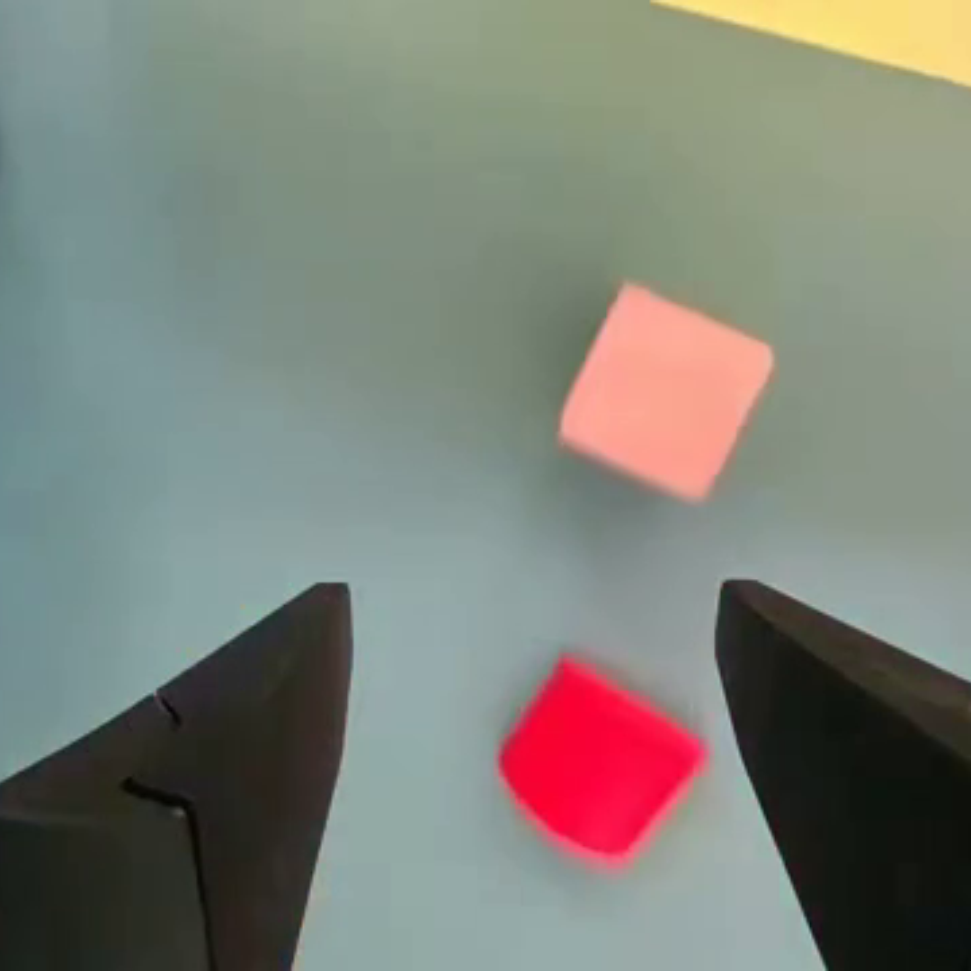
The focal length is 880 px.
Prompt: Viewed upside down, would the red bar block at (x=600, y=759) look higher in the photo than the pale pink cube at (x=678, y=373)?
Response: yes

Prompt: In a top-to-bottom list of what's in the photo, would the pale pink cube at (x=678, y=373) be placed ahead of the red bar block at (x=600, y=759)?
Response: yes

